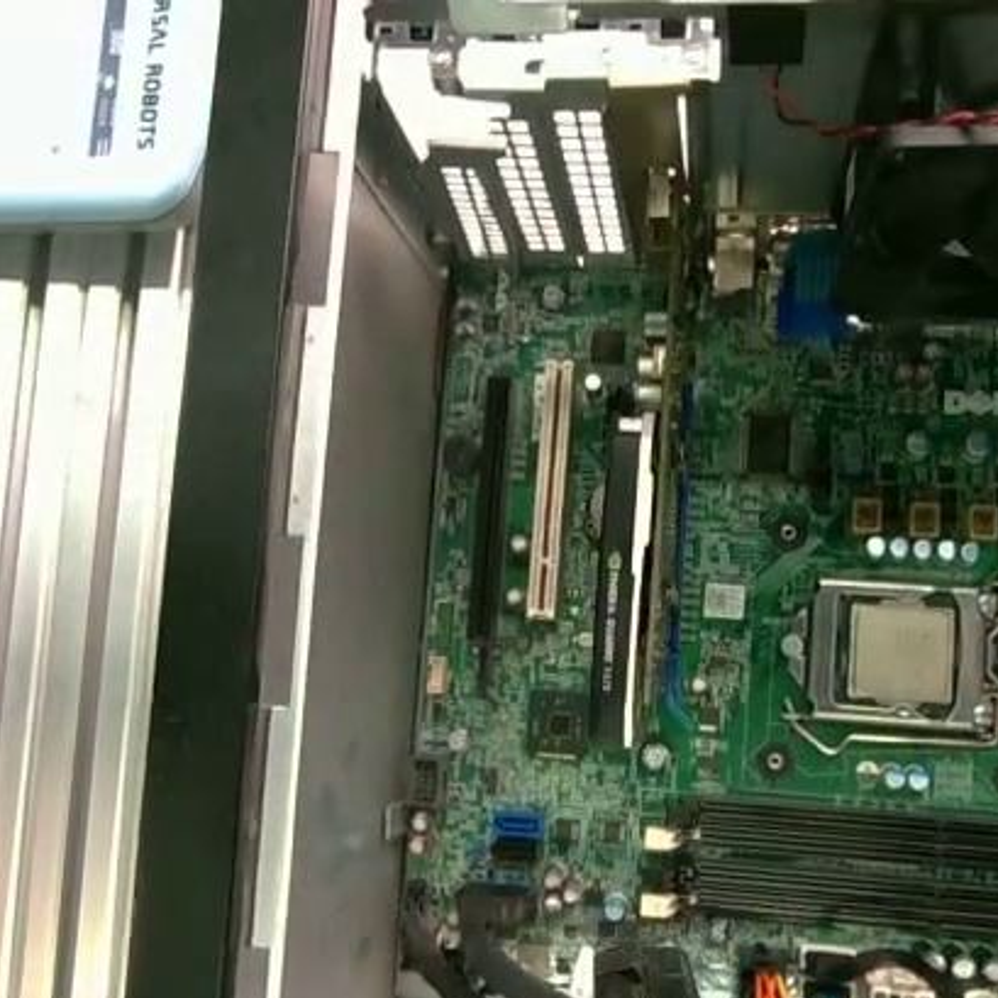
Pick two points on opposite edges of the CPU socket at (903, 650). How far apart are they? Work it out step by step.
Real size ≈ 4.9 cm
Edge pixels: (900, 735), (907, 584)
Apparent size = √((907 - 900)² + (735 - 584)²) = 151 px
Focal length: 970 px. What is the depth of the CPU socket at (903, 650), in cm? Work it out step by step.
Depth = focal length · real size / apparent size = 970 · 4.9 / 151 = 31.5 cm
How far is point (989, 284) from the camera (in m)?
0.256
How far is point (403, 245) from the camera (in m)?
0.295
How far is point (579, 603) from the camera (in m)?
0.325
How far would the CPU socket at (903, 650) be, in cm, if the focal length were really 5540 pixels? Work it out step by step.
Depth = focal length · real size / apparent size = 5540 · 4.9 / 151 = 179.8 cm
